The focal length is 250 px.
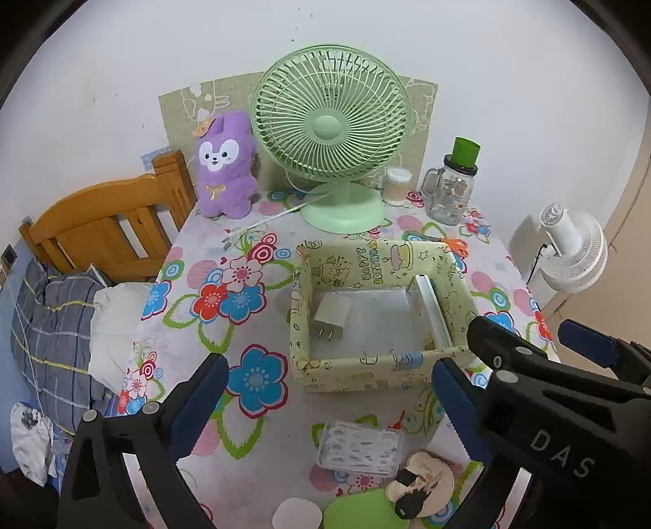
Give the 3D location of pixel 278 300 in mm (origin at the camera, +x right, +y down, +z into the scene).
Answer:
(-74, 23, 361)

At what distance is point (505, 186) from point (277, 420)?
2.591 ft

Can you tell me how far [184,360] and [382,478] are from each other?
0.952 feet

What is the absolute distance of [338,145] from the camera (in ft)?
0.944

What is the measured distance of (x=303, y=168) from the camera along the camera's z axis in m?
0.339

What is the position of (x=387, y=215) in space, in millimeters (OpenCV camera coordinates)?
(122, -144, 498)

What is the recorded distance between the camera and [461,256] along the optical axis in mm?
428

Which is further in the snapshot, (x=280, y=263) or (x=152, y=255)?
(x=152, y=255)

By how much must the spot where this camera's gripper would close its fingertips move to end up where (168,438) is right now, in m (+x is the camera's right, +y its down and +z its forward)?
(-0.050, 0.013, -0.076)

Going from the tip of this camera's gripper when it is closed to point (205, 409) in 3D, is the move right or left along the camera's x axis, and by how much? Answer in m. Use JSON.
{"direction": "left", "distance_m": 0.048}

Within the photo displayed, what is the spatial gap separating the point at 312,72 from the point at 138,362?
455mm

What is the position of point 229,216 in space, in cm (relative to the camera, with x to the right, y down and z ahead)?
(-20.8, -14.4, 48.2)

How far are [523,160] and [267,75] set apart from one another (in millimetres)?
688

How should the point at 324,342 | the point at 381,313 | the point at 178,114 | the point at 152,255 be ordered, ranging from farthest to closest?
the point at 152,255 → the point at 178,114 → the point at 381,313 → the point at 324,342

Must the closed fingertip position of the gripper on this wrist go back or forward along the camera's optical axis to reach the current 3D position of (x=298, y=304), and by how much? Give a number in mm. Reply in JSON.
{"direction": "forward", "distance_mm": 111}

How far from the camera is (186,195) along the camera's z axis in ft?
1.621

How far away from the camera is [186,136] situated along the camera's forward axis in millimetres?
421

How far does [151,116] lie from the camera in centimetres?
35.6

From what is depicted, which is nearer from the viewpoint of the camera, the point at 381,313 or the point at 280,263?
the point at 381,313

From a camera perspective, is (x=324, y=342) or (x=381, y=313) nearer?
(x=324, y=342)

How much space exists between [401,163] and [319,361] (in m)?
0.508

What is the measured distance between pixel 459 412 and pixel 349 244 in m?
0.241

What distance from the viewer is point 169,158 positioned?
414 millimetres

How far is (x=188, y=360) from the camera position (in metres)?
0.292

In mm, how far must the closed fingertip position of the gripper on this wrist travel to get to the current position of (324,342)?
184

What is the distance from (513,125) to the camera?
408mm

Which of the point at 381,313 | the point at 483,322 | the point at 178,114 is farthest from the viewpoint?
the point at 178,114
